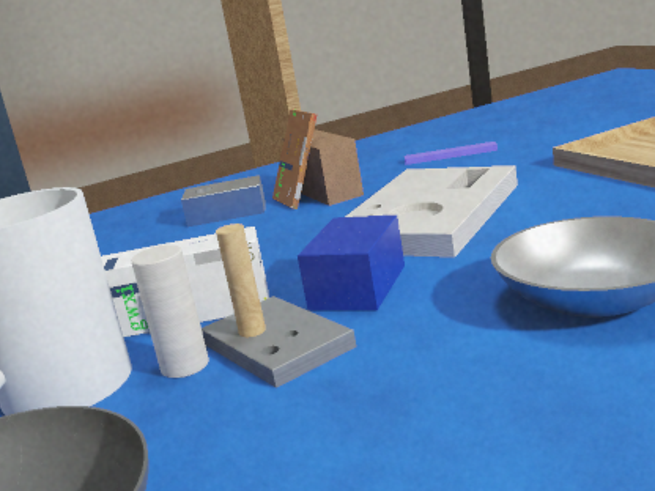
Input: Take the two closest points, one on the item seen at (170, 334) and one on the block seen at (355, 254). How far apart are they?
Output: About 7.4 centimeters.
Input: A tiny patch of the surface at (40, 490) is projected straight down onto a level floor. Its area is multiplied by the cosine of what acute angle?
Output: About 47°.
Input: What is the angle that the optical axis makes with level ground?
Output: About 20°.
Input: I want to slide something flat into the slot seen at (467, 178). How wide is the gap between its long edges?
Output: About 2.1 centimeters.
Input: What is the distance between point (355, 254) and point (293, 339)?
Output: About 6.8 centimeters.
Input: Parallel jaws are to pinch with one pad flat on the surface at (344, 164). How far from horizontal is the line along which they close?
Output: About 0°.
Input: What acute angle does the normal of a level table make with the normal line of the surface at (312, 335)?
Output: About 0°.
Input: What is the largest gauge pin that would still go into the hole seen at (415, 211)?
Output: About 4.2 centimeters.
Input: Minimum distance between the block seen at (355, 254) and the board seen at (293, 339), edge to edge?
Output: About 1.2 centimeters.
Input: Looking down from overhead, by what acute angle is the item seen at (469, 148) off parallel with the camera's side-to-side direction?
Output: About 3°.
